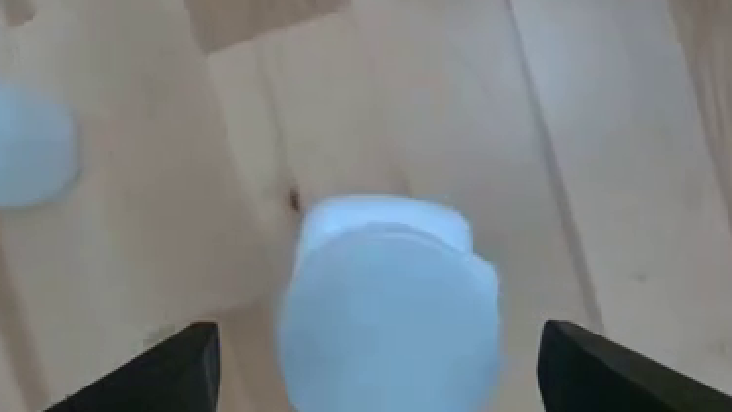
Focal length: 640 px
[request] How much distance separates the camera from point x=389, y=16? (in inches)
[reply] 7.4
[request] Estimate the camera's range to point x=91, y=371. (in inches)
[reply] 7.4
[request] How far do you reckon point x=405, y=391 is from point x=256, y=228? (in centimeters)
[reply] 9.4
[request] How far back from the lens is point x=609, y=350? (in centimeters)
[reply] 9.3
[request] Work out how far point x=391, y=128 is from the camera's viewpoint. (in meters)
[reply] 0.190
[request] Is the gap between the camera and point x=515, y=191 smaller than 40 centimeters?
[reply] Yes
